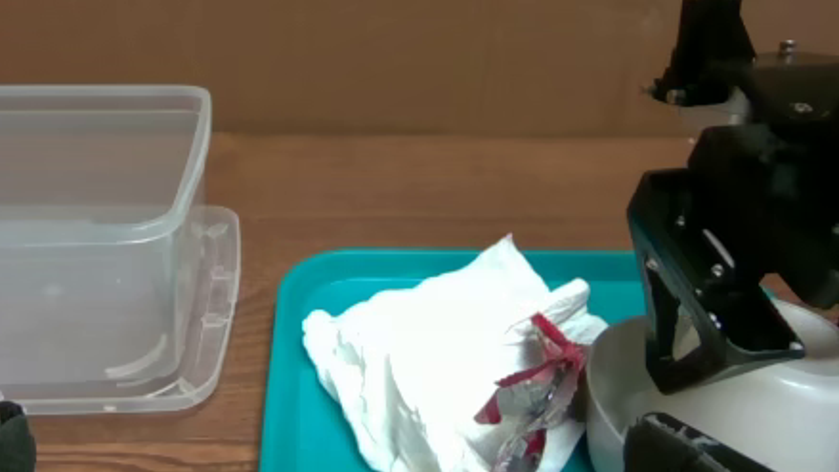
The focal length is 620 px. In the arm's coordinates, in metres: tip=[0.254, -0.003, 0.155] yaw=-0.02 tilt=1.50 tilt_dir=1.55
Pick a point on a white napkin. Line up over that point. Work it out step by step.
White napkin: pixel (413, 356)
Where the gripper would land: below the picture
Error right in the picture ≈ 0.046 m
Error up in the picture ≈ 0.169 m
Picture right, in the arm's axes = (cos(yaw), sin(yaw)) = (cos(-0.02), sin(-0.02)) = (1.000, -0.020)
Picture up, in the arm's axes = (-sin(yaw), cos(yaw)) = (0.020, 1.000)
Move = error right * picture right + error up * picture up = 0.046 * (1.000, -0.020) + 0.169 * (0.020, 1.000) = (0.049, 0.168) m
Target = tip + move = (0.254, -0.003) + (0.049, 0.168) = (0.303, 0.165) m
Distance to move = sqrt(0.049^2 + 0.168^2) = 0.175 m
Lined up before moving (within 0.02 m)? 0.175 >= 0.02, so no
